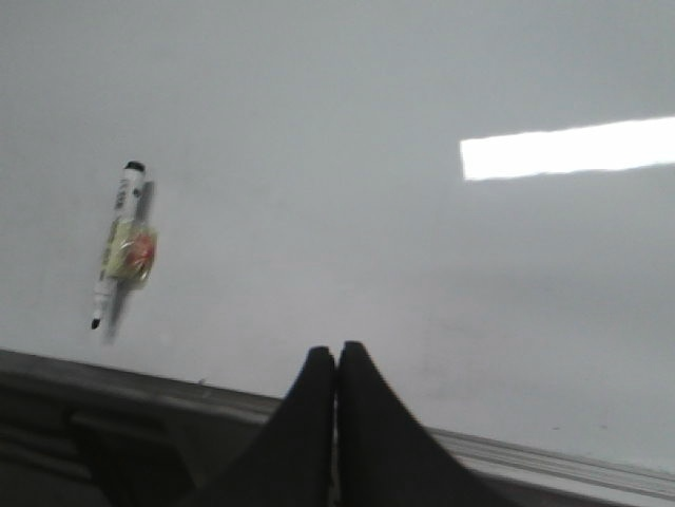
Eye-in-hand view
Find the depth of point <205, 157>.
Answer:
40.5cm
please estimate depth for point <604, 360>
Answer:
26.7cm
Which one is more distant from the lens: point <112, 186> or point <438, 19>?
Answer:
Point <112, 186>
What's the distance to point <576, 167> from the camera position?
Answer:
29.9cm
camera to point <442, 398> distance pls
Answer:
29.1cm
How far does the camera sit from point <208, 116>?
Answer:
41.6cm
